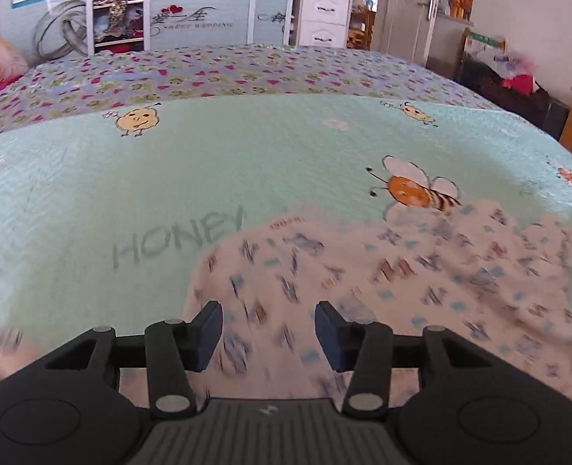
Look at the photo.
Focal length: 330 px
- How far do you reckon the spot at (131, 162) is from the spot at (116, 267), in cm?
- About 18 cm apart.
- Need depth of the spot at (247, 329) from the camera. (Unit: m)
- Close to 0.22 m.
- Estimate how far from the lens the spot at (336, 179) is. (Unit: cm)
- That's 39 cm.
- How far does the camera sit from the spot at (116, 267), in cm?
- Looks like 24 cm.
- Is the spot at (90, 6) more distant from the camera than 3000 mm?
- No
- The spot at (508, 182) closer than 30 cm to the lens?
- No
